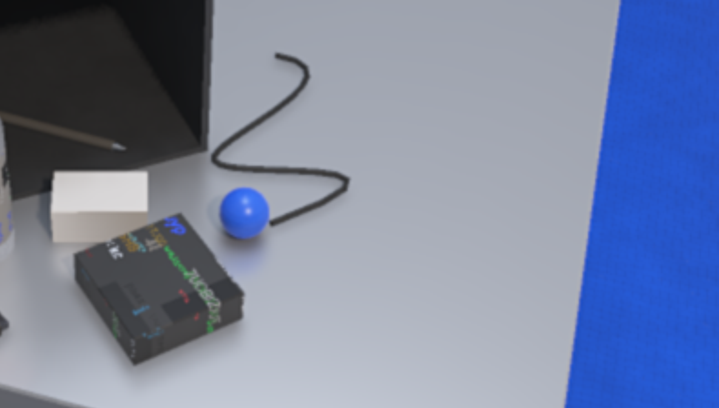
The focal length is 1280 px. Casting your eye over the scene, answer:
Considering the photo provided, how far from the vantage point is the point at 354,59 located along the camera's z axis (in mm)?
1077

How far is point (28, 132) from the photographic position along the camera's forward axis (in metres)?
0.96

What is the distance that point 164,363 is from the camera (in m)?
0.82

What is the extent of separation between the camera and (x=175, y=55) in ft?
3.17

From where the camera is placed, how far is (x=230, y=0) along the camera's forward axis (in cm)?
111.8

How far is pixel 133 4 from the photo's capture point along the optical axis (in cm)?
103.2

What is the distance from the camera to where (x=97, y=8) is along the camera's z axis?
3.546ft

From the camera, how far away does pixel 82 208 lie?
871 mm
